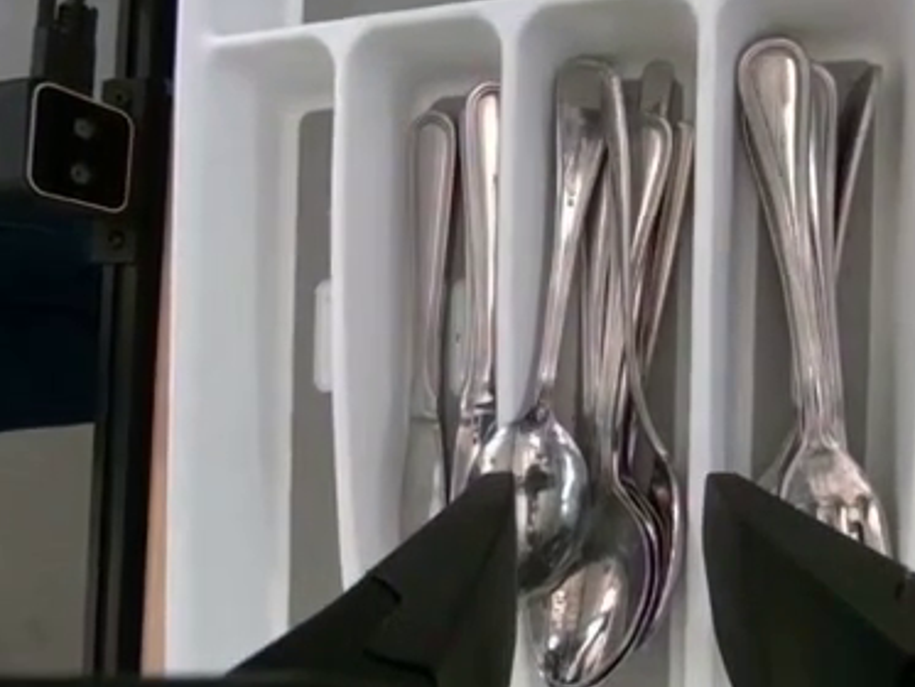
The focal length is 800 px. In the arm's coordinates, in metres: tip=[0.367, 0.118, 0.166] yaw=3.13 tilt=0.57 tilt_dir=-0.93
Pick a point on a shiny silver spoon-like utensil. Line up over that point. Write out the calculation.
Shiny silver spoon-like utensil: pixel (531, 447)
Spot straight below the gripper: (749, 476)
Error right in the image ≈ -0.066 m
Error up in the image ≈ 0.009 m
Image right, in the arm's axes = (cos(yaw), sin(yaw)) = (cos(3.13), sin(3.13)) = (-1.000, 0.012)
Image up, in the arm's axes = (-sin(yaw), cos(yaw)) = (-0.012, -1.000)
Move = error right × image right + error up × image up = -0.066 × (-1.000, 0.012) + 0.009 × (-0.012, -1.000) = (0.066, -0.010) m
Target = tip + move = (0.367, 0.118) + (0.066, -0.010) = (0.433, 0.108) m
Distance to move = √(0.066² + (-0.010)²) = 0.067 m
Lined up already (within 0.02 m)? 0.067 ≥ 0.02, so no
